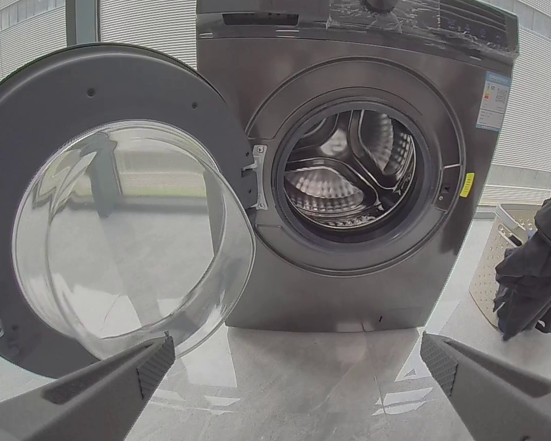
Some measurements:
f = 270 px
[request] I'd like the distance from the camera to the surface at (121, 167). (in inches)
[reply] Around 10.3 in.
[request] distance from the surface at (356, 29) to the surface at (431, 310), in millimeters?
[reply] Around 731 mm.
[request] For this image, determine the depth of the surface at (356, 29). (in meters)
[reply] Around 0.351 m.
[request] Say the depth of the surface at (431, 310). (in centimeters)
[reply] Around 67.8 cm.
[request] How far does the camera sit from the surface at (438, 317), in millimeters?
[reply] Around 765 mm.
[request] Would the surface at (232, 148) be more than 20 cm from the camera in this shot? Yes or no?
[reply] Yes.
